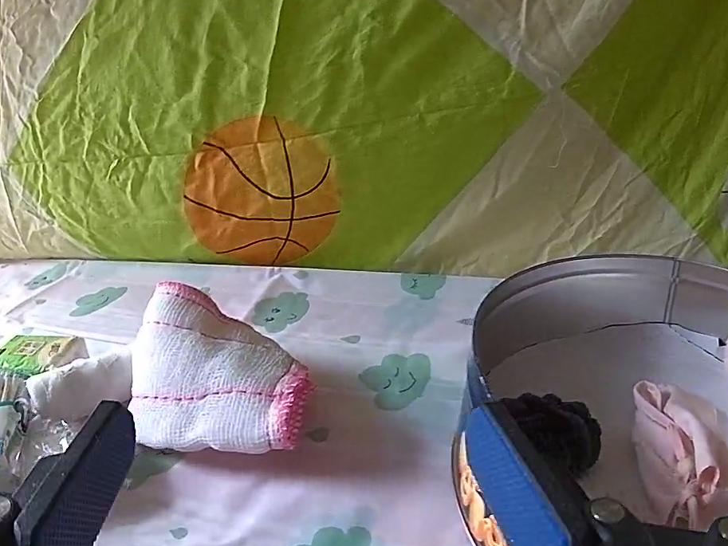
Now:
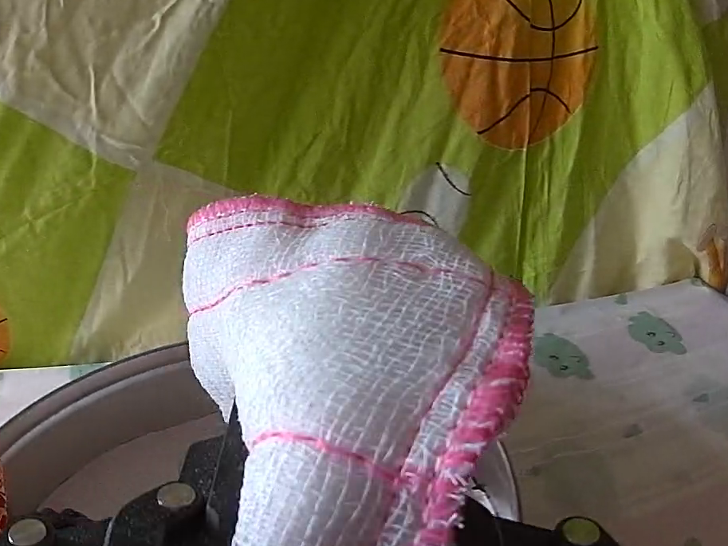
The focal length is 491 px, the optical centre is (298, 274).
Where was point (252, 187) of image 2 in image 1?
[622, 140]
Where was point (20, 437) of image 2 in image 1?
[488, 312]
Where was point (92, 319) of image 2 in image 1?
[437, 229]
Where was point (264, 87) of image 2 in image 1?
[655, 57]
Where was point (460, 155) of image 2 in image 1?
out of view
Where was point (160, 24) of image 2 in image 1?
out of view
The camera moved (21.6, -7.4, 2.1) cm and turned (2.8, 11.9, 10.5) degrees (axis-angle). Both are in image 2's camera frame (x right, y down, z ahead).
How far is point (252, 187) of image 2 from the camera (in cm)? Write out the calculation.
Match in image 1: (622, 140)
Lens distortion: too large to triangulate
Depth ≈ 37.2 cm
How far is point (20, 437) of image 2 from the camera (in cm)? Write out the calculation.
Match in image 1: (488, 312)
Lens distortion: too large to triangulate
Depth ≈ 24.4 cm
